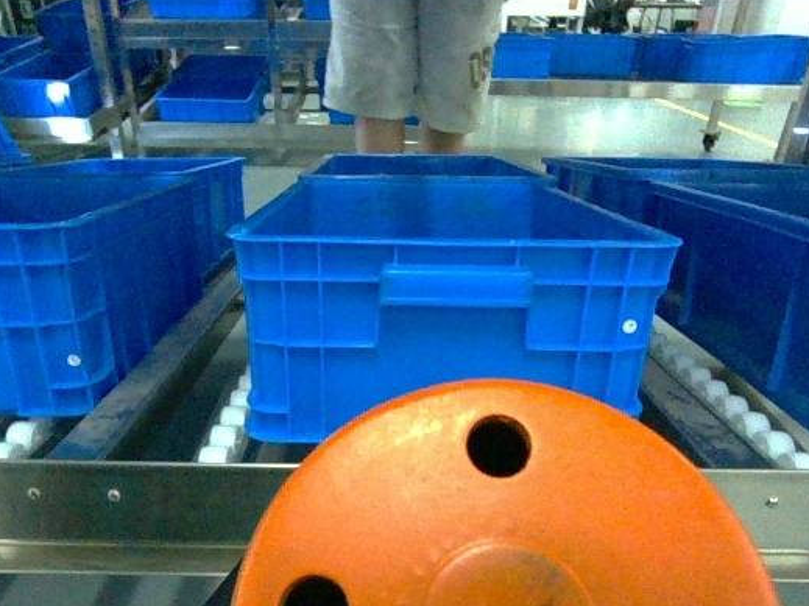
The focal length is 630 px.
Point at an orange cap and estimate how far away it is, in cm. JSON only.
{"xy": [512, 577], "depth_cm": 6.9}
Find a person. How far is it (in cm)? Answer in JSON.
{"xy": [415, 55], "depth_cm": 146.4}
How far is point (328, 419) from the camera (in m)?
0.486
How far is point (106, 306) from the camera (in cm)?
54.2
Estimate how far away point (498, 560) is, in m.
0.070
